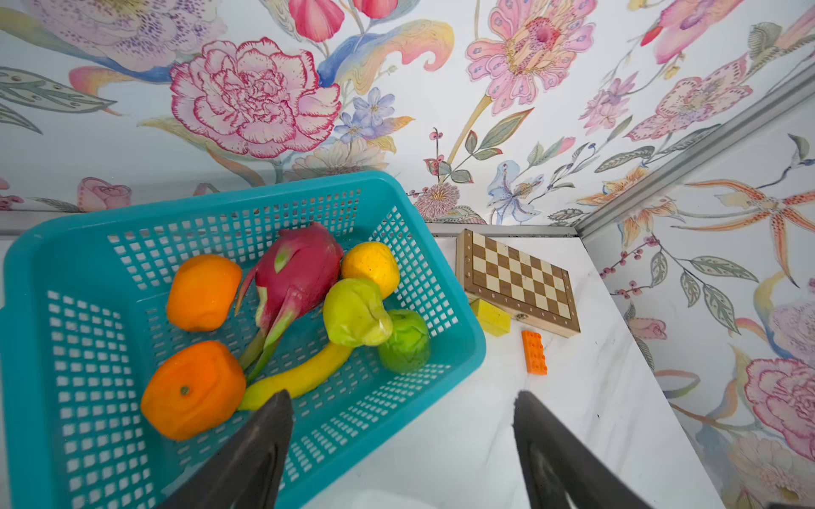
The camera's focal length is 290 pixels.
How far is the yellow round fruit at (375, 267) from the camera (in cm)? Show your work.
Physical size: about 7.3 cm
Opposite edges: (348, 252), (400, 281)
Size in pixels = sqrt((400 - 348)^2 + (281 - 252)^2) = 60 px
Distance from the camera = focal length * physical size / size in pixels = 290 * 7.3 / 60 = 35.3 cm
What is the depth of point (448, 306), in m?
0.352
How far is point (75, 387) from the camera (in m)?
0.208
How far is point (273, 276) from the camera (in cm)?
30.1
